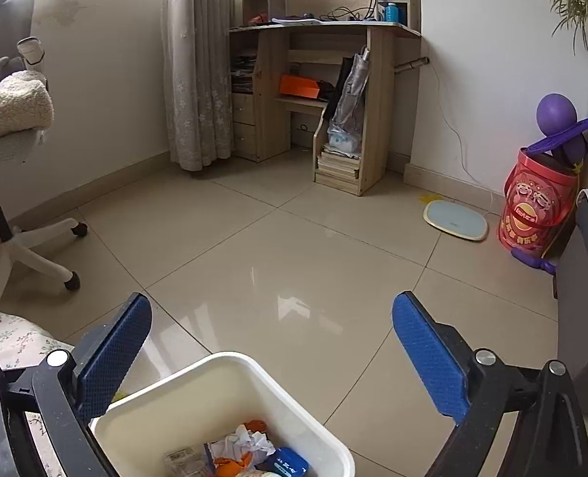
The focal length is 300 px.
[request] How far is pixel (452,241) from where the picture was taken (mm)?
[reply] 972
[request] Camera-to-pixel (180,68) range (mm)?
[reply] 1051
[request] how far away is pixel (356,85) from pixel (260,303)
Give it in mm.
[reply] 809
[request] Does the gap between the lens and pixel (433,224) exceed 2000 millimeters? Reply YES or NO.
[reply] NO
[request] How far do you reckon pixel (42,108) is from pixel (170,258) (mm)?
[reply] 593
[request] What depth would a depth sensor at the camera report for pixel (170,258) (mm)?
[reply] 888
